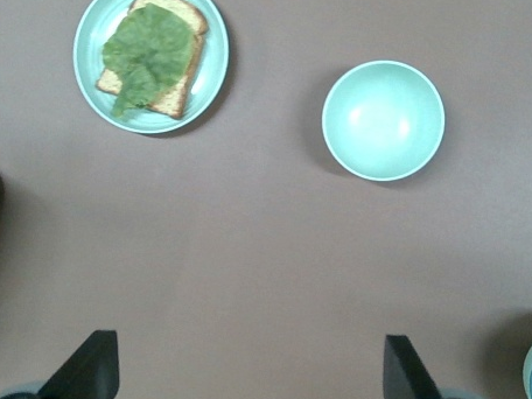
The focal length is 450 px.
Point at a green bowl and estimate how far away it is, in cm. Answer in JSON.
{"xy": [530, 375], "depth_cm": 49.8}
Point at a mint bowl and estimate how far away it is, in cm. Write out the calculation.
Position in the image: (382, 119)
Endpoints: (322, 121), (445, 121)
Apparent span = 445 - 322 = 123 px
Actual span ~ 13.7 cm
Depth = focal length * actual span / apparent span = 450 * 13.7 / 123 = 50.1 cm
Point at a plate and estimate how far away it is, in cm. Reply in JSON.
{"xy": [86, 33], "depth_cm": 57.5}
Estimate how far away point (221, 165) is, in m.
0.582
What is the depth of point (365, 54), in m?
0.559
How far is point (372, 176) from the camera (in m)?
0.516
